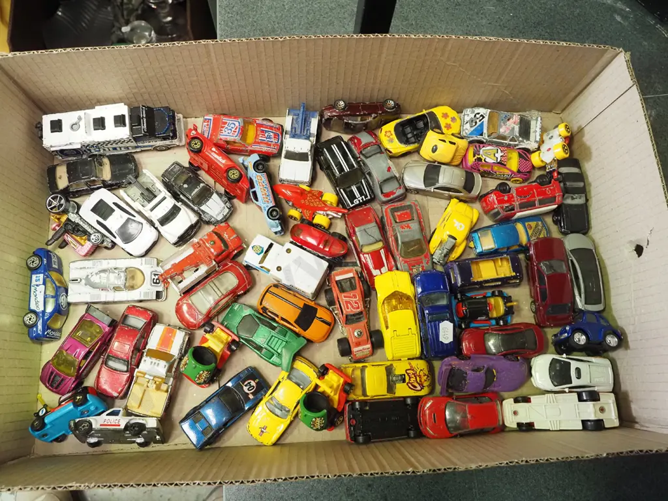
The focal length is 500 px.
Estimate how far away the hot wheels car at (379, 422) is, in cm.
42.1
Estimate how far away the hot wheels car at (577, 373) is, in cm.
43.8
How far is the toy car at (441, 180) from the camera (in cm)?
45.0
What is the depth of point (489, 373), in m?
0.40
